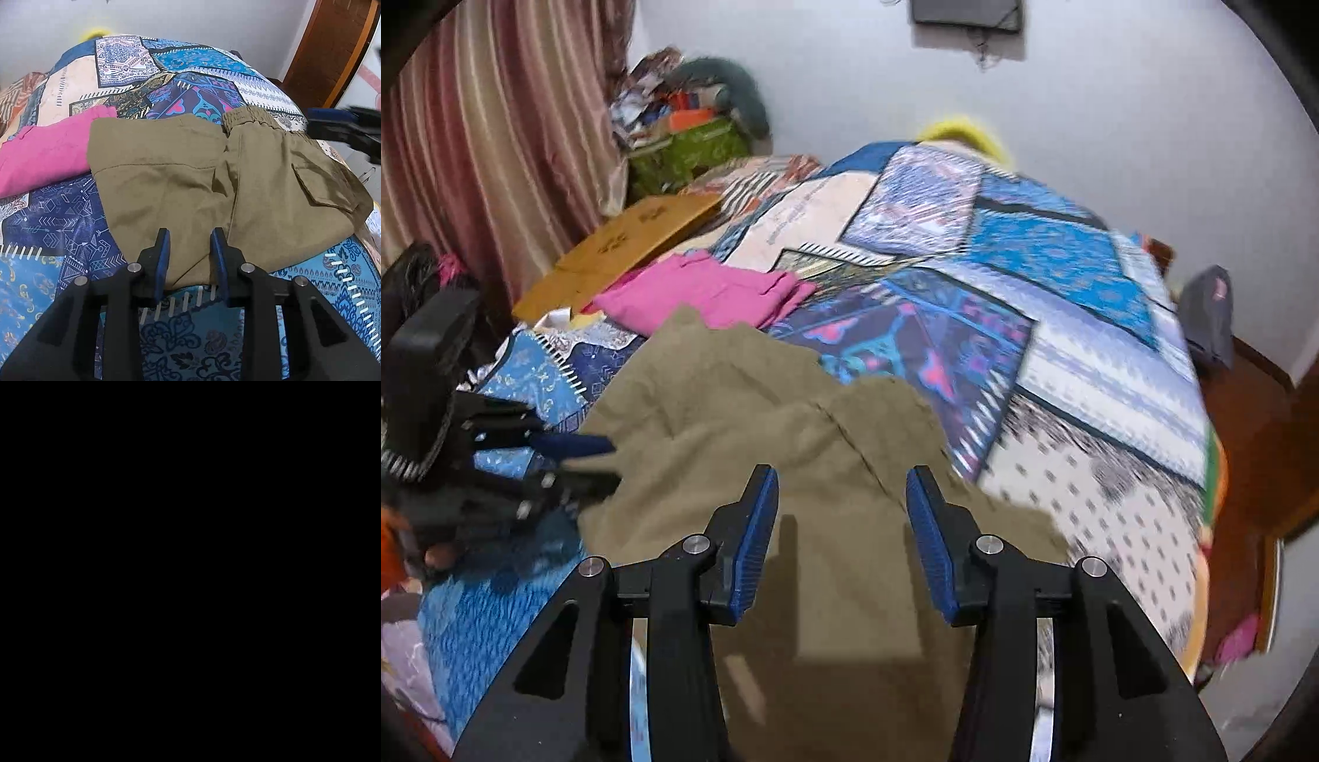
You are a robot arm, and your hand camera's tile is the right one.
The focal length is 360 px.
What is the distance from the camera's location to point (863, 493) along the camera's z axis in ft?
0.55

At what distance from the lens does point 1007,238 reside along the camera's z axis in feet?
1.31

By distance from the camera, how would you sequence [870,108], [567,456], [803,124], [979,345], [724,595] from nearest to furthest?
[724,595]
[567,456]
[979,345]
[870,108]
[803,124]

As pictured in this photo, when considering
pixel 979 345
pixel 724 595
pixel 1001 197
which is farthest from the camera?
pixel 1001 197

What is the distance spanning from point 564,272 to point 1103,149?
1.72m

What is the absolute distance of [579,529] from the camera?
15.6cm

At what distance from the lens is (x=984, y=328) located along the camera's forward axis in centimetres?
27.7

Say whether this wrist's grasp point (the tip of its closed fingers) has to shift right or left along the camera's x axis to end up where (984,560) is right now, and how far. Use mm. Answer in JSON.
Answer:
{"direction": "right", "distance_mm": 30}

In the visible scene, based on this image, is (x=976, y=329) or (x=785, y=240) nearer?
(x=976, y=329)

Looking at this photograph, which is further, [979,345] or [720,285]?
[720,285]

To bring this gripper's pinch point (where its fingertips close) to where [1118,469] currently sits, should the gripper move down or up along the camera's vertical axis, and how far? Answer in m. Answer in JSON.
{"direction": "down", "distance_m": 0.026}

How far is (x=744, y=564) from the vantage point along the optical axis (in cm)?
7.2

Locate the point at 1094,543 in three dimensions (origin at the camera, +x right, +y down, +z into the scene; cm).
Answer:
(18.1, 10.9, 19.2)

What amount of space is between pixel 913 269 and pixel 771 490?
0.25 meters

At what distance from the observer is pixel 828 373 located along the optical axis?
0.814 feet

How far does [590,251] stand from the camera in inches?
26.06

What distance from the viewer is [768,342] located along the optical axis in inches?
10.38

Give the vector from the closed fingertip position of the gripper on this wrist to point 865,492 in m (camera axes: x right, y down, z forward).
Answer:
(0.011, 0.013, 0.040)

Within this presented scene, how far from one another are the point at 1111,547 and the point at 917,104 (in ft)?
4.93

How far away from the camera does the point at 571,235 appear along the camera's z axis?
3.926 ft

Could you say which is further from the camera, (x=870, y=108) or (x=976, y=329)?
(x=870, y=108)

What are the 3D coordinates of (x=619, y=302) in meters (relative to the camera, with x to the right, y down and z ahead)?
(-0.269, -0.107, 0.377)

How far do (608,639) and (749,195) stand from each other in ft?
3.27

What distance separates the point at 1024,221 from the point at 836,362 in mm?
393

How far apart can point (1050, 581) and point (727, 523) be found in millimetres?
79

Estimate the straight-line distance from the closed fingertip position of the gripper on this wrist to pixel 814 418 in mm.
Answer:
65

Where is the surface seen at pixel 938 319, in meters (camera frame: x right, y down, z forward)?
(0.080, -0.057, 0.281)
